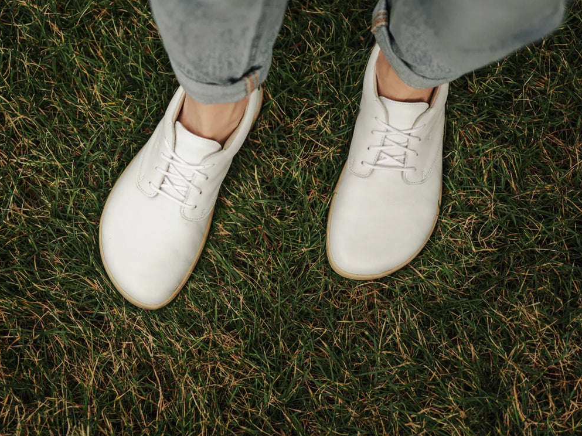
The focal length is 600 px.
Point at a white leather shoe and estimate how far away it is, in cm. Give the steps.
Pixel: (387, 183)
Endpoints: (365, 278), (377, 46)
Apparent size = √((377 - 365)² + (278 - 46)²) = 232 px
Actual size ≈ 23.8 cm
Depth = focal length · actual size / apparent size = 600 · 23.8 / 232 = 61.6 cm
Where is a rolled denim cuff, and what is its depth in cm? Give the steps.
Pixel: (394, 50)
Endpoints: (373, 10), (424, 88)
Apparent size = √((424 - 373)² + (88 - 10)²) = 93 px
Actual size ≈ 7.6 cm
Depth = focal length · actual size / apparent size = 600 · 7.6 / 93 = 49.0 cm
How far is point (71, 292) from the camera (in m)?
0.62
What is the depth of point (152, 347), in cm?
61.4
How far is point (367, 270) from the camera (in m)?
0.61
